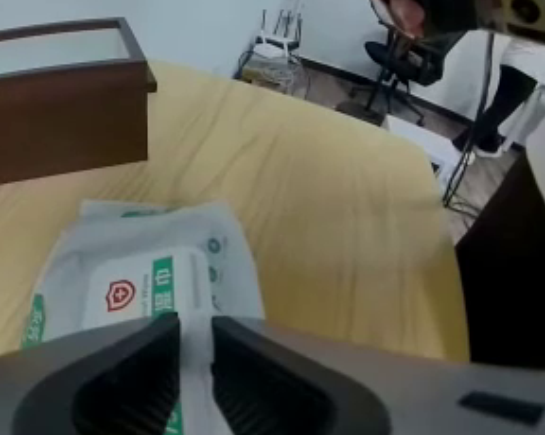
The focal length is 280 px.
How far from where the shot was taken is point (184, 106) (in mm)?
309

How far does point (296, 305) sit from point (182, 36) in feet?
3.030

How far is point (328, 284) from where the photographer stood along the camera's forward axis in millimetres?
219

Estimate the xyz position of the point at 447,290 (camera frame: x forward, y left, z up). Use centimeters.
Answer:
(25.1, -15.8, -6.7)

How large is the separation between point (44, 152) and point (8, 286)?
4.32 inches

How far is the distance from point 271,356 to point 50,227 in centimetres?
18.6

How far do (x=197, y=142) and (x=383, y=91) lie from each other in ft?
8.767

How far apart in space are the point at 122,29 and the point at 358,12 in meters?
2.716

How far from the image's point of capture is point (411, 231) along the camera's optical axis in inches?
11.18

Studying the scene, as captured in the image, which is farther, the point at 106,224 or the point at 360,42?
the point at 360,42

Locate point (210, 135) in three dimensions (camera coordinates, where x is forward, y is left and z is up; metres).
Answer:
(0.288, 0.063, 0.087)

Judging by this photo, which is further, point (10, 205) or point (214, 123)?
point (214, 123)

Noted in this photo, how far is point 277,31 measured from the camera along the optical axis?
1.797m

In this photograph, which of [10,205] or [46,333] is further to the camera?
[10,205]

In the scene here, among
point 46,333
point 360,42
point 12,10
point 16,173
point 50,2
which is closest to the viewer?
point 46,333

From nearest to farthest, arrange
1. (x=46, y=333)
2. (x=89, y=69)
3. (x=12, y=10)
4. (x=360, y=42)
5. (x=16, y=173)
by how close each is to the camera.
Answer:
(x=46, y=333) → (x=89, y=69) → (x=16, y=173) → (x=12, y=10) → (x=360, y=42)

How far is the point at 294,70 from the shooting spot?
1652mm

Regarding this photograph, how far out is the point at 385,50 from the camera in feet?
7.246

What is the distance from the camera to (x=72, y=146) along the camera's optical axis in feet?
0.611

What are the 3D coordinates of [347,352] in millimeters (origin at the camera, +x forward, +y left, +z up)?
(82, -22, -39)

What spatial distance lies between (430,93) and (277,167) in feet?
10.286

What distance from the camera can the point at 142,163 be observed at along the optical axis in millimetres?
236

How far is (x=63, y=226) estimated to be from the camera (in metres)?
0.175
